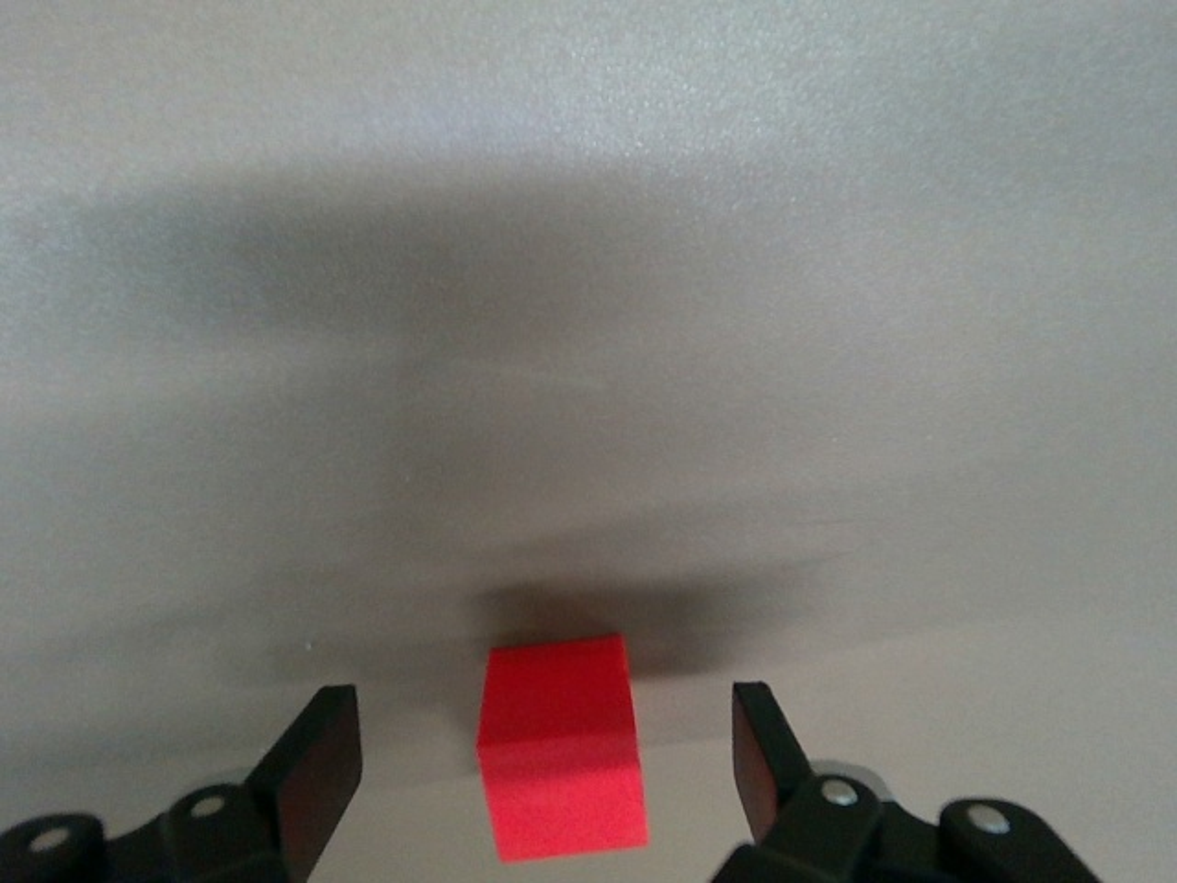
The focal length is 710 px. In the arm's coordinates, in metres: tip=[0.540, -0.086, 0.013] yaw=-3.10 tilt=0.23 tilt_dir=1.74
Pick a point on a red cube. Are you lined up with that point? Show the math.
Red cube: at (558, 731)
Where the gripper would land: (545, 703)
Offset right in the picture ≈ 0.003 m
Offset up in the picture ≈ 0.001 m
Picture right, in the arm's axes = (cos(yaw), sin(yaw)) = (cos(-3.10), sin(-3.10)) = (-0.999, -0.042)
Picture up, in the arm's axes = (-sin(yaw), cos(yaw)) = (0.042, -0.999)
Move = offset right × picture right + offset up × picture up = 0.003 × (-0.999, -0.042) + 0.001 × (0.042, -0.999) = (-0.003, -0.001) m
Target = tip + move = (0.540, -0.086) + (-0.003, -0.001) = (0.537, -0.087) m
Length of the move = √((-0.003)² + (-0.001)²) = 0.003 m
Lined up (within 0.02 m)? 0.003 < 0.02, so yes
